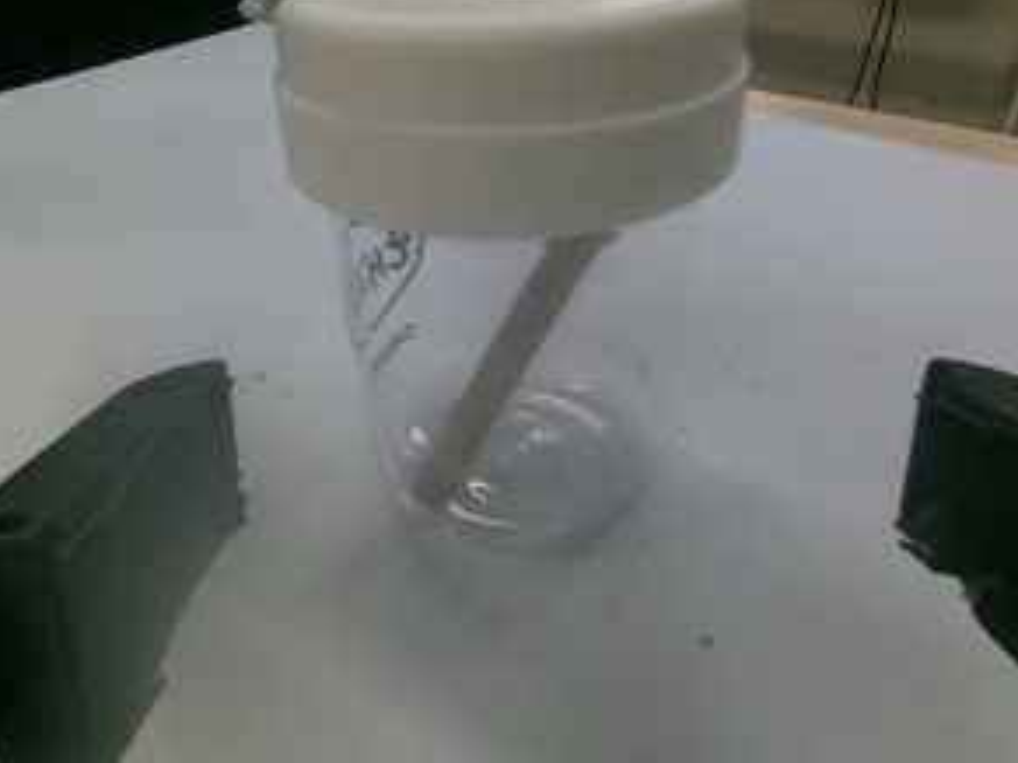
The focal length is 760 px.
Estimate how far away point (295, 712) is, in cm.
14.2
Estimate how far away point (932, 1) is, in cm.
122.4
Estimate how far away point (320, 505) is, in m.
0.185
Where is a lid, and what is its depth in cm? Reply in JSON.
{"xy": [512, 89], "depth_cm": 9.9}
